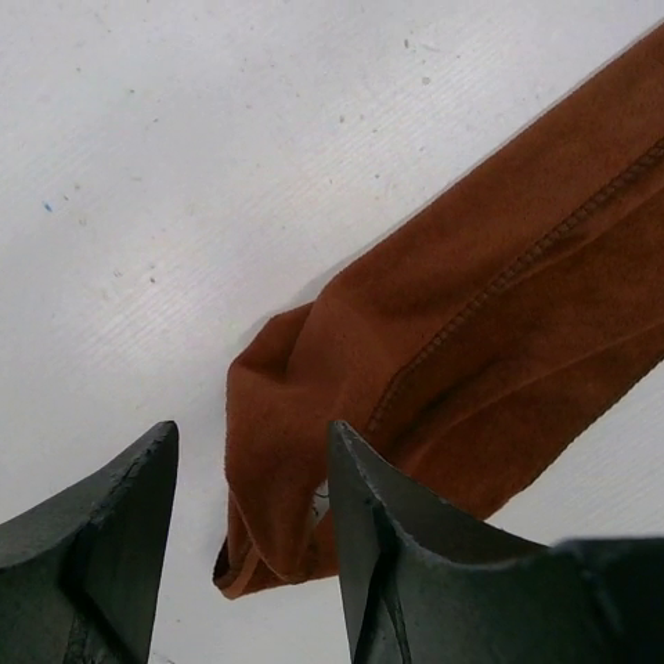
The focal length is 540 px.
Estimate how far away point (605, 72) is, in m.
0.23
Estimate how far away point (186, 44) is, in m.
0.25
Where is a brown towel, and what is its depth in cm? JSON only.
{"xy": [505, 317], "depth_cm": 24.6}
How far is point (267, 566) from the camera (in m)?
0.26
